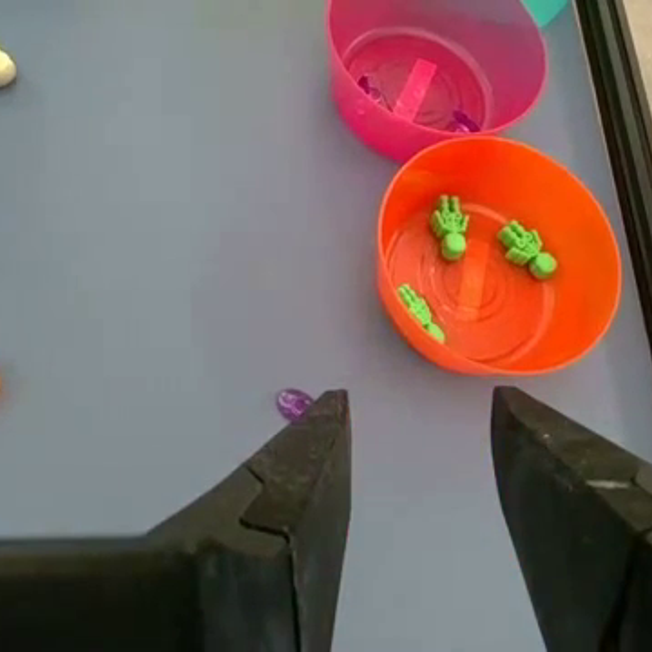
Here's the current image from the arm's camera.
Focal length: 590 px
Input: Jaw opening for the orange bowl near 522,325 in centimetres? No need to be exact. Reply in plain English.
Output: I'd say 11 cm.
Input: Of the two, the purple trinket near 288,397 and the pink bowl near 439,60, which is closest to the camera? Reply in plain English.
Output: The purple trinket, I think.
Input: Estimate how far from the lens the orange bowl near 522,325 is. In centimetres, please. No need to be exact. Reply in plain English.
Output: Looks like 30 cm.
